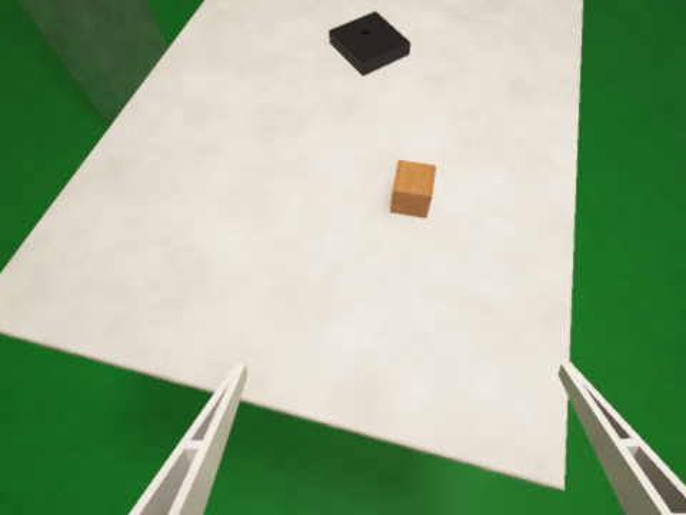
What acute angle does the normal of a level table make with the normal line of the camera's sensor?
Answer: 27 degrees
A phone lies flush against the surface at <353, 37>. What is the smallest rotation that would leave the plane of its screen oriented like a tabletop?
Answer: 0 degrees
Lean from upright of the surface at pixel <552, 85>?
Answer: 90 degrees
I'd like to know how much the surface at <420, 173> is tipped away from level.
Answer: 0 degrees
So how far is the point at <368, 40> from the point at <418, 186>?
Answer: 24.3 centimetres
